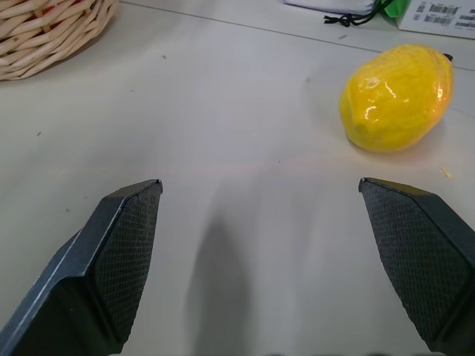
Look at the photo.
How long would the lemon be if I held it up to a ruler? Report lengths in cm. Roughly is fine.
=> 7
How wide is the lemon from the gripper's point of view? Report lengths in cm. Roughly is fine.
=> 5
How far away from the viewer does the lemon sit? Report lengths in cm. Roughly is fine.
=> 15
